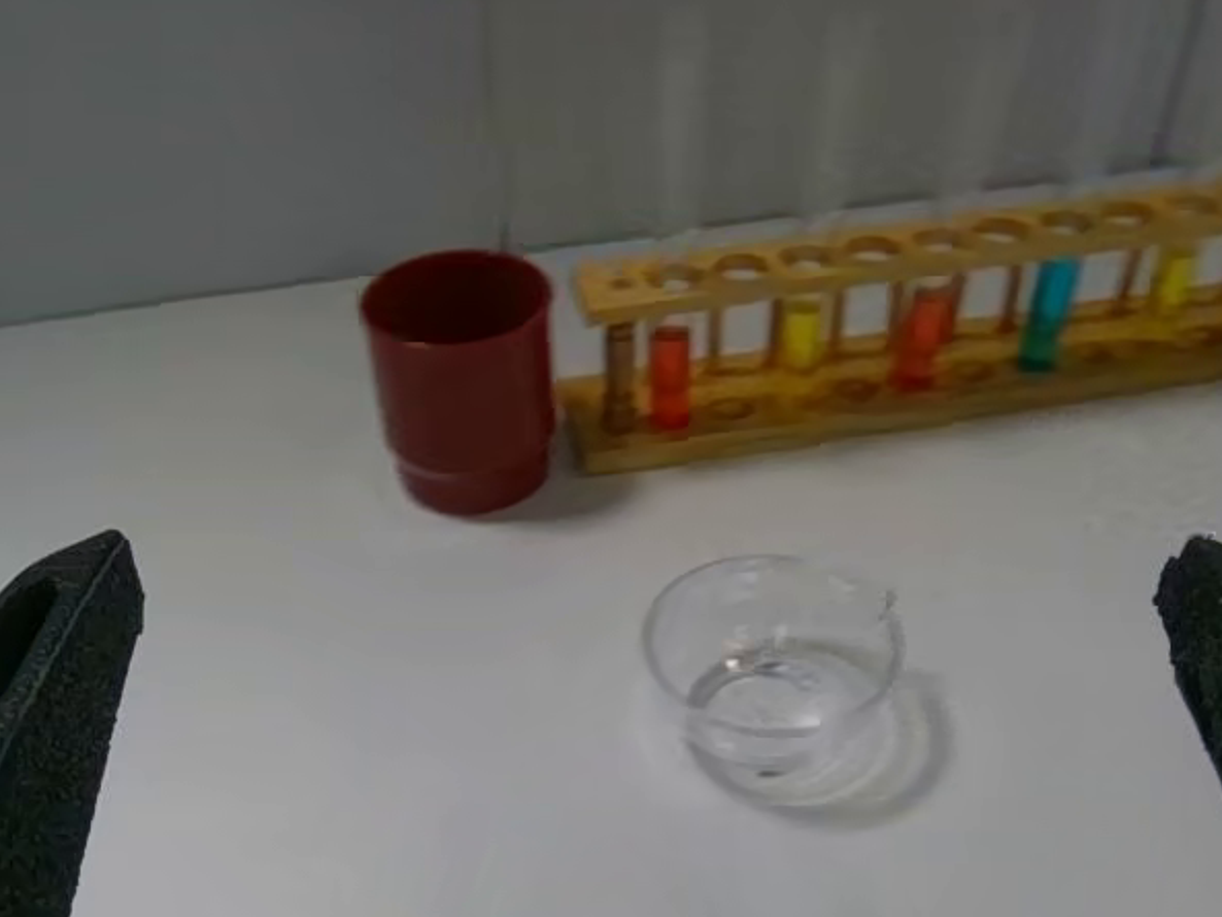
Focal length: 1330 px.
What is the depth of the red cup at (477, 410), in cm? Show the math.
True size ≈ 11.3 cm
Edge pixels: (444, 252), (499, 508)
Size in the image = √((499 - 444)² + (508 - 252)²) = 262 px
Depth = focal length × true size / size in the image = 1330 × 11.3 / 262 = 57.4 cm
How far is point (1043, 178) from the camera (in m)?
0.781
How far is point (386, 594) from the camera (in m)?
0.544
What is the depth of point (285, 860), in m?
0.452
